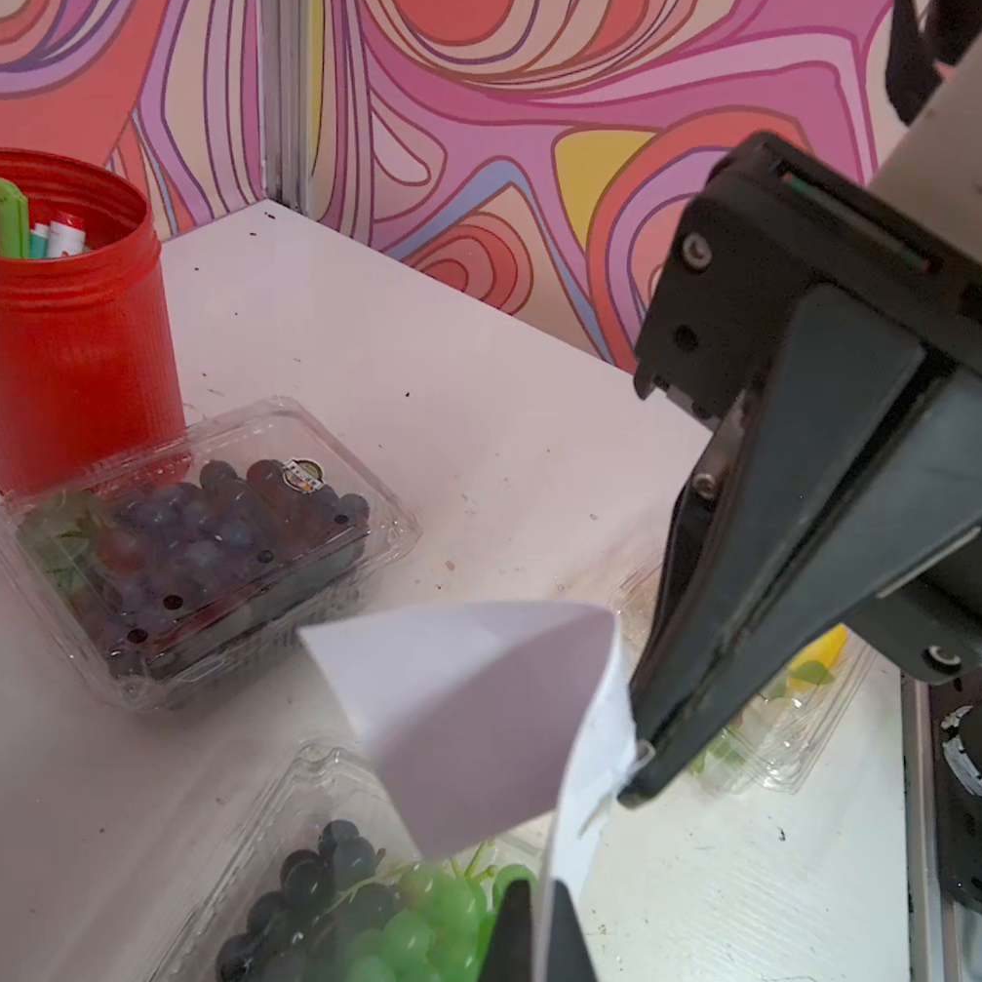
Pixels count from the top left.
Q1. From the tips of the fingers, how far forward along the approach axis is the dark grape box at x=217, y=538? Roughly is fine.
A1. Looking down the gripper's axis, the fingertips are behind the dark grape box at x=217, y=538 by 0.23 meters.

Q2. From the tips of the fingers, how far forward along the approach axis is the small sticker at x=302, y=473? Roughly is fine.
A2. Looking down the gripper's axis, the fingertips are behind the small sticker at x=302, y=473 by 0.28 meters.

